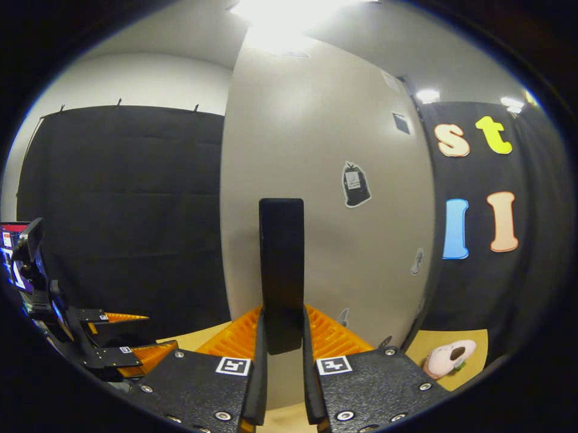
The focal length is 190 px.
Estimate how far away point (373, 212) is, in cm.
19.6
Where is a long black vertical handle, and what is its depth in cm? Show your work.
Position in the image: (280, 211)
Edges: (261, 276), (304, 275)
Size in the image = √((304 − 261)² + (276 − 275)²) = 43 px
Physical size ≈ 2.8 cm
Depth = focal length × physical size ÷ size in the image = 190 × 2.8 ÷ 43 = 12.4 cm
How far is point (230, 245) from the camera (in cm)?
13.4
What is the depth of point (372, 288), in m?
0.20
